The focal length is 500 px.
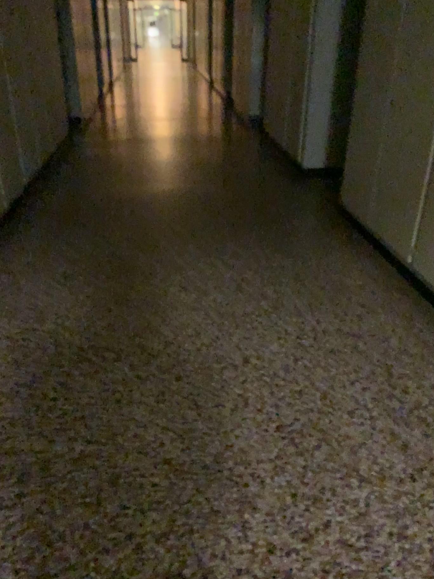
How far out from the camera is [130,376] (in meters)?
2.19

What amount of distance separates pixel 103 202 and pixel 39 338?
84.8 inches

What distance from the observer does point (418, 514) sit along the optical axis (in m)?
1.58

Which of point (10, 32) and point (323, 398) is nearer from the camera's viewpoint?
point (323, 398)

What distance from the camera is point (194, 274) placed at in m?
3.12

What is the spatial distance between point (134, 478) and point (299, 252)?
2.14 metres

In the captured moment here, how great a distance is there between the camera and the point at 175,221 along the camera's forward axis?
156 inches

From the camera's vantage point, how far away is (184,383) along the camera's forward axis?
216 cm

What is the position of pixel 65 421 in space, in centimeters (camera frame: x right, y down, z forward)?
(-59, 51, 194)

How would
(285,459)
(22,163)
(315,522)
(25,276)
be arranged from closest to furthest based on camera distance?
1. (315,522)
2. (285,459)
3. (25,276)
4. (22,163)

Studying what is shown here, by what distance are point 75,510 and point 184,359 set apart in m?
0.86

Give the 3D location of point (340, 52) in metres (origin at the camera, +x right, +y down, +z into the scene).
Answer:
(1.13, -2.18, 4.57)

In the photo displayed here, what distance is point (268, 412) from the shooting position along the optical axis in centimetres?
201

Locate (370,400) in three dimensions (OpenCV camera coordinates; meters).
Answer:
(0.63, 0.46, 2.07)

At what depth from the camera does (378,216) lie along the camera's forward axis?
3261 mm

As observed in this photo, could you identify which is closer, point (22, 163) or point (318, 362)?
point (318, 362)

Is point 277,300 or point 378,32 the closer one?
point 277,300

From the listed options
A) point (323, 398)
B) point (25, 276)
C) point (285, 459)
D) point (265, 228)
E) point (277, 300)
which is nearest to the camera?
point (285, 459)

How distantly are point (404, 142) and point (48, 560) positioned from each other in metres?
2.64

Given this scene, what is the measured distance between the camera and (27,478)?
1.69 m

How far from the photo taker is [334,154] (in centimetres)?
493

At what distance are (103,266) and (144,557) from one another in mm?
2036

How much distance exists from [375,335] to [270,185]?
2.69 metres
